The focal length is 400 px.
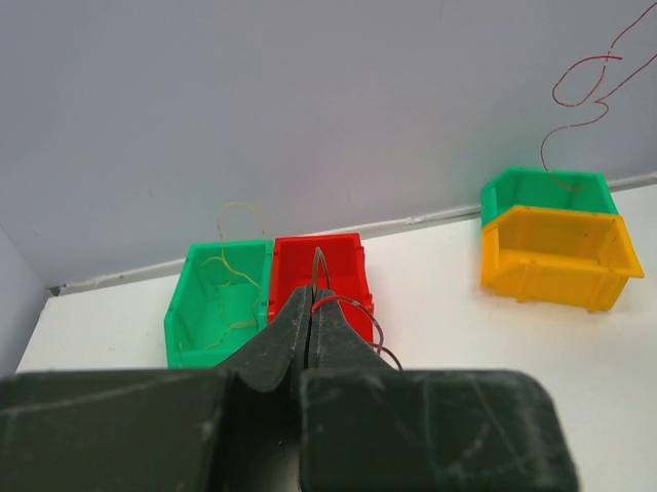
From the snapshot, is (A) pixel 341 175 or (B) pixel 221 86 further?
(A) pixel 341 175

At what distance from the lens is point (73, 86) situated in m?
0.484

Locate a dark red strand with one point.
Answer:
(354,305)

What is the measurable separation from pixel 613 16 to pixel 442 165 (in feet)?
1.008

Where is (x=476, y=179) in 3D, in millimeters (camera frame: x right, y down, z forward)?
(257, -127, 707)

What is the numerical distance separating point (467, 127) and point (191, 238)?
1.577ft

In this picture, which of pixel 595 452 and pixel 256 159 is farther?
pixel 256 159

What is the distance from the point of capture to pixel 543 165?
2.359 feet

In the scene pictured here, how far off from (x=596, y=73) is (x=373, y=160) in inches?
14.76

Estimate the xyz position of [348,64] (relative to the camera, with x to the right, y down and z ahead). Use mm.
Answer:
(23, -252, 536)

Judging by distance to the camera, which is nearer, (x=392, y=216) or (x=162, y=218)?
(x=162, y=218)

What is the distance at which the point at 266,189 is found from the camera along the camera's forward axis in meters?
0.631

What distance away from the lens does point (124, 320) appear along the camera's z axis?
22.52 inches

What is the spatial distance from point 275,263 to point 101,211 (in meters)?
0.291

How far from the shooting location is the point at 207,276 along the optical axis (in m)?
0.580

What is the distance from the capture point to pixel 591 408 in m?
0.429

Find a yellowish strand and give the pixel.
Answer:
(232,271)

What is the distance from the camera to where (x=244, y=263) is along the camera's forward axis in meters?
0.579

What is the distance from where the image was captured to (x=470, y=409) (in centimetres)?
3.2
